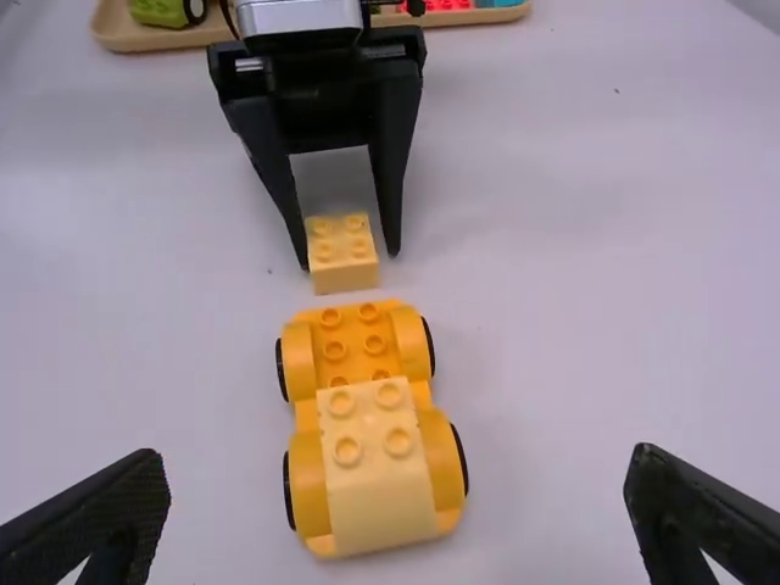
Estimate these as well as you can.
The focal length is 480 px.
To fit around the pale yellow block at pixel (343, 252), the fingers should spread 3.1 cm.
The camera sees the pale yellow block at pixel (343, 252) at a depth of 22.6 cm.
